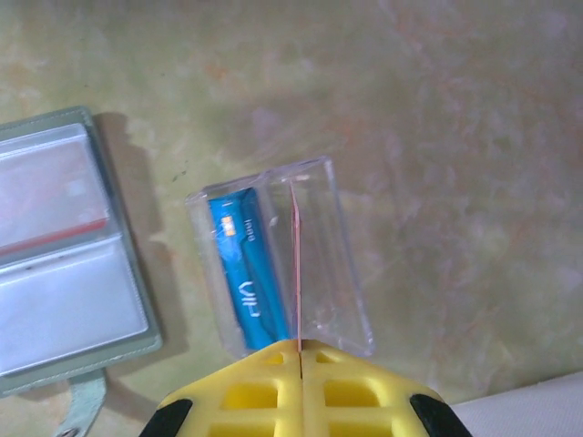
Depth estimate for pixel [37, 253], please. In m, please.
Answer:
0.213 meters from the camera.
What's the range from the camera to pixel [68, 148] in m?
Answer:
Looks like 0.211 meters.
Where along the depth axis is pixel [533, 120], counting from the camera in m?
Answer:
The depth is 0.252 meters.
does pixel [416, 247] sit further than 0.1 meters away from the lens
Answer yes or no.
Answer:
yes
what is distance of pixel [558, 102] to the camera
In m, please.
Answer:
Estimated at 0.253 meters.
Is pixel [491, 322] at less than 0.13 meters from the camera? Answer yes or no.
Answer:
no
